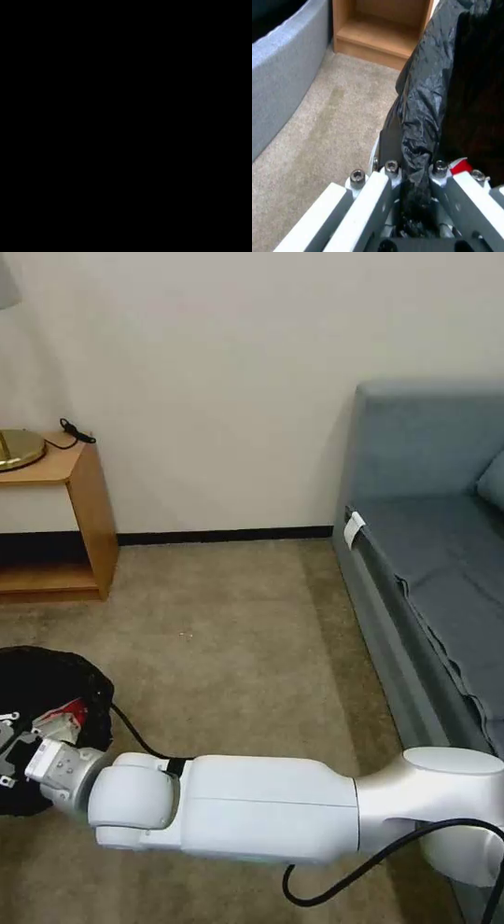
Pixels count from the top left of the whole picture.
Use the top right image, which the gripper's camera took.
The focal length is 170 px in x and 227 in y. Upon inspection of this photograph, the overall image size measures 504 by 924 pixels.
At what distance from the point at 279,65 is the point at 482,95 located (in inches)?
18.04

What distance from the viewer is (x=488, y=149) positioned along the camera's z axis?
225mm

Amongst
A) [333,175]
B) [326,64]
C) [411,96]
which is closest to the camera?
[411,96]

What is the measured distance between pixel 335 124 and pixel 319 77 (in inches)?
8.19

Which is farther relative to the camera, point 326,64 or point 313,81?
point 326,64

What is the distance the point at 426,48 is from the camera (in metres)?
0.13

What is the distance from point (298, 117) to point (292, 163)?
0.13 meters

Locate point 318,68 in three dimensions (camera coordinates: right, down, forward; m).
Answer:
(-0.238, -0.173, 0.703)

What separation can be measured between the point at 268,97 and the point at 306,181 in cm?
18.2

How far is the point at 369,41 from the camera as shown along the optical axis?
30.19 inches

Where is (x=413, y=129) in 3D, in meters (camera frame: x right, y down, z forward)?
(0.022, 0.002, 0.105)

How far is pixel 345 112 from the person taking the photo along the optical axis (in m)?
0.59

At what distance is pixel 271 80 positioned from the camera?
0.44 m

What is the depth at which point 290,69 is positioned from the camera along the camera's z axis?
1.625 ft

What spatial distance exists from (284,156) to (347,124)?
7.40 inches

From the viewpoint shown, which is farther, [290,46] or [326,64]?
[326,64]

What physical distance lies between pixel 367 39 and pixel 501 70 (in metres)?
0.67

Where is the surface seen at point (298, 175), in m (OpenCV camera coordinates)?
(-0.200, 0.094, 0.447)

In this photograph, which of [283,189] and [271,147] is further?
[271,147]

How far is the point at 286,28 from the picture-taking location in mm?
482

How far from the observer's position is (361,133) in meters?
0.55

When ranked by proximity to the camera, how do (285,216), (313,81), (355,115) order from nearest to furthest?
(285,216) → (355,115) → (313,81)

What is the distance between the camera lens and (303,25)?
1.716 feet
